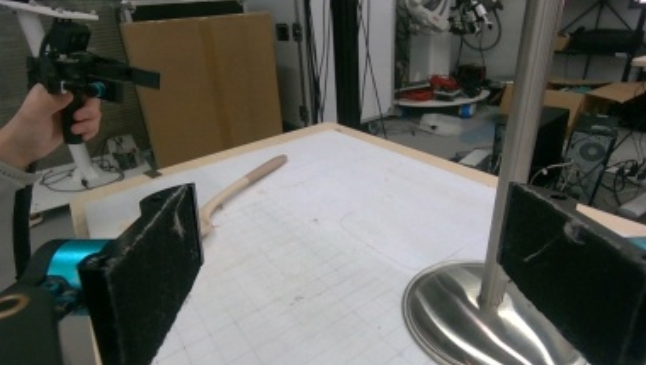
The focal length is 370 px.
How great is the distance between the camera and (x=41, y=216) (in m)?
1.767

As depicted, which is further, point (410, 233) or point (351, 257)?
point (410, 233)

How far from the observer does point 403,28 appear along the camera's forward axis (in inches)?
134.06

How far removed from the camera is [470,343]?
296mm

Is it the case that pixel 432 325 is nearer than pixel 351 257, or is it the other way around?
pixel 432 325

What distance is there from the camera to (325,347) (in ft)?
1.010

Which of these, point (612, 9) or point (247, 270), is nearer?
point (247, 270)

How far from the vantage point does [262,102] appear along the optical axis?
2179 millimetres

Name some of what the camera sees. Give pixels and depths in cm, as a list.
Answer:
- spatula (233,189): 57.1 cm

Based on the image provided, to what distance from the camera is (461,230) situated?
0.450 metres

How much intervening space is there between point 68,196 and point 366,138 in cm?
175.9

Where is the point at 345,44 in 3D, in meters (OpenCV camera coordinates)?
(0.093, -0.561, 1.516)

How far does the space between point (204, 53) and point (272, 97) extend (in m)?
0.461

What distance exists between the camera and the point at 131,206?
1.859ft

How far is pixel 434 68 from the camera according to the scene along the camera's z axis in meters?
3.460

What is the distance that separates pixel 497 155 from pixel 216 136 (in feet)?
4.823

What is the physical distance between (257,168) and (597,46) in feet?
10.750

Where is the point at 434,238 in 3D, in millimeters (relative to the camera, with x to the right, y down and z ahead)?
(130, 66, 437)
